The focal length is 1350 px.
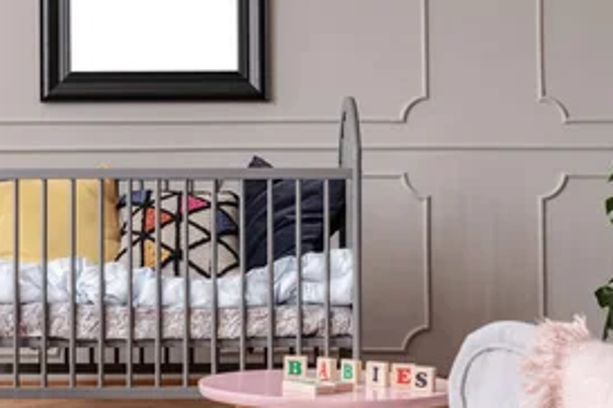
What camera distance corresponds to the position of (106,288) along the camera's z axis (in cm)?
340

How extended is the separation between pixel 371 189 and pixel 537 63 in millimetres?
654

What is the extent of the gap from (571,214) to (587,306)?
292 millimetres

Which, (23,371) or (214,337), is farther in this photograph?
(23,371)

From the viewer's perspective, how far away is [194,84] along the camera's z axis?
417 centimetres

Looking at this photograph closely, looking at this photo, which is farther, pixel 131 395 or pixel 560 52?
pixel 560 52

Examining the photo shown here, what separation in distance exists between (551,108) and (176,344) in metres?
1.52

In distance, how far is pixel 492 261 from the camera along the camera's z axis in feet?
14.0

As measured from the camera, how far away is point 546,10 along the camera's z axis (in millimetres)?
4275

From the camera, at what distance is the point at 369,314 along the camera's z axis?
4.23 meters

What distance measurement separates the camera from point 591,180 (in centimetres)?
428

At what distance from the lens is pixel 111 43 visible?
4180 mm

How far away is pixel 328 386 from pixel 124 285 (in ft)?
4.81

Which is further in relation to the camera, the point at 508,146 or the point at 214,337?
the point at 508,146

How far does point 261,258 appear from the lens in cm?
377

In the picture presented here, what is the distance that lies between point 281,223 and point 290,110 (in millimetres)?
571

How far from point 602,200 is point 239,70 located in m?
1.21

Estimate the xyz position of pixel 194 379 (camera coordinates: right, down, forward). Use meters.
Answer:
(-0.29, 0.46, 3.53)

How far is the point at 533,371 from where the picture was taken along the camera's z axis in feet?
3.55

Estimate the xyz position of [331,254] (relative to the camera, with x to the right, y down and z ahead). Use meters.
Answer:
(0.06, 0.13, 3.47)

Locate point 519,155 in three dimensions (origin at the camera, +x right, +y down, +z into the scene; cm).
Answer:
(67, -15, 427)
